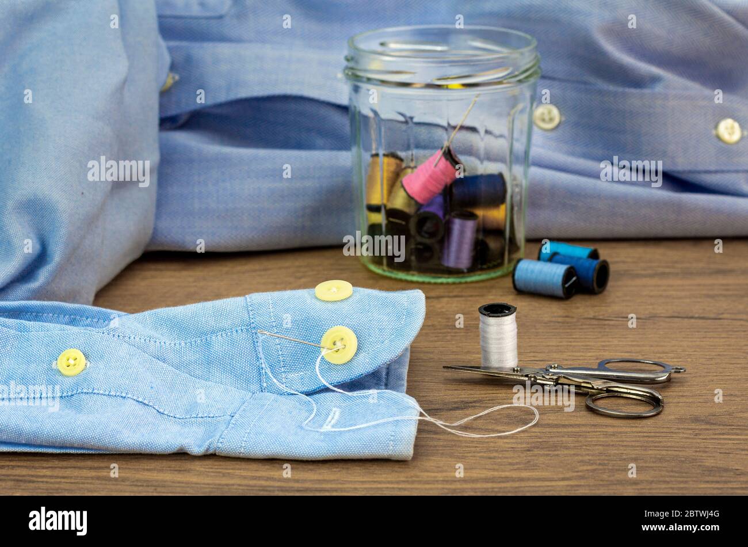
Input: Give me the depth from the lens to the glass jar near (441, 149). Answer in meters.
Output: 0.555 meters
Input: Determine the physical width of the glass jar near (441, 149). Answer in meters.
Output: 0.076 meters
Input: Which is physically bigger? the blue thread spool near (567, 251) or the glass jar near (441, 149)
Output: the glass jar
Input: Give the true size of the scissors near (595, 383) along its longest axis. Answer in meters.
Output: 0.083 meters
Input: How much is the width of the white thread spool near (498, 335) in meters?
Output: 0.013 meters
